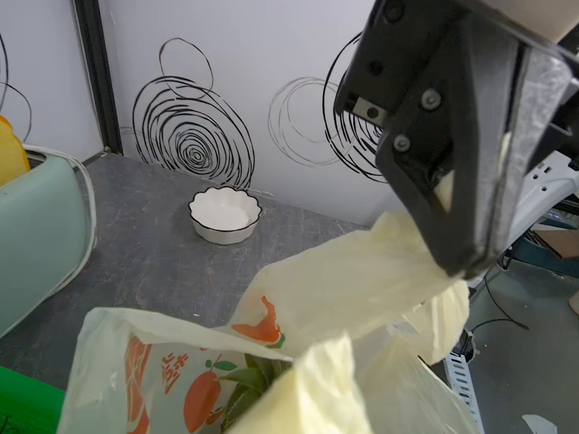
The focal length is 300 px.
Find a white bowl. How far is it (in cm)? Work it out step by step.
Pixel: (225, 211)
Edge pixels: (189, 205), (255, 224)
Size in pixels = √((255 − 189)² + (224 − 205)²) = 69 px
True size ≈ 13.3 cm
Depth = focal length × true size ÷ size in pixels = 300 × 13.3 ÷ 69 = 57.8 cm
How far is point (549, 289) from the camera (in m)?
0.713
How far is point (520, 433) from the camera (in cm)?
6.8
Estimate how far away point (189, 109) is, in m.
0.707
